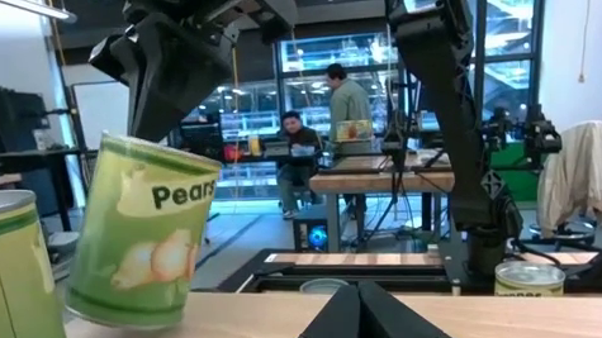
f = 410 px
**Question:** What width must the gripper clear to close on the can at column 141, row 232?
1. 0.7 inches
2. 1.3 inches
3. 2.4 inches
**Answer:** 3. 2.4 inches

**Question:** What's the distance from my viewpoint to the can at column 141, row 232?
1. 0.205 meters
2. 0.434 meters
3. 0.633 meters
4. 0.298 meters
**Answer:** 1. 0.205 meters

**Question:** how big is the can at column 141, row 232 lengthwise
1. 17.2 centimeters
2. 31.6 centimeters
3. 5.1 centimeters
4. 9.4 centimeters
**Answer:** 4. 9.4 centimeters

